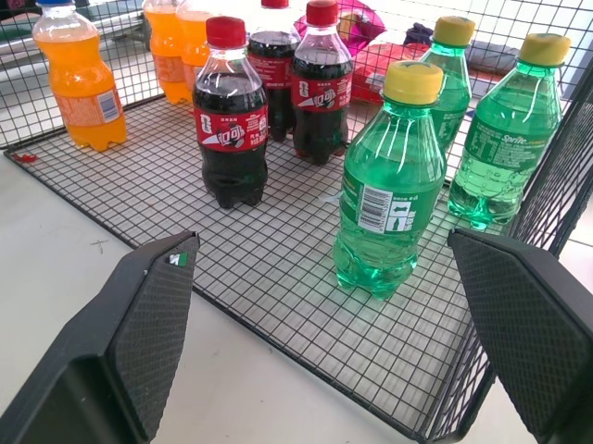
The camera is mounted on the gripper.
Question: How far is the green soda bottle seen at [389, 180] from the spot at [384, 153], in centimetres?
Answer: Approx. 1.6 centimetres.

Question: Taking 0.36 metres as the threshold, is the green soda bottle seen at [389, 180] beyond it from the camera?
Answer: No.

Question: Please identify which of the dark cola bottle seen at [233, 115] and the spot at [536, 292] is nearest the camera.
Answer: The spot at [536, 292].

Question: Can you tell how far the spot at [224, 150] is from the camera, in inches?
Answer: Approx. 12.0 inches.

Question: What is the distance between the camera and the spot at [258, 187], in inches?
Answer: Approx. 13.7 inches.

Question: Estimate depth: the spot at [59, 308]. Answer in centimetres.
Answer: Approx. 25.6 centimetres.

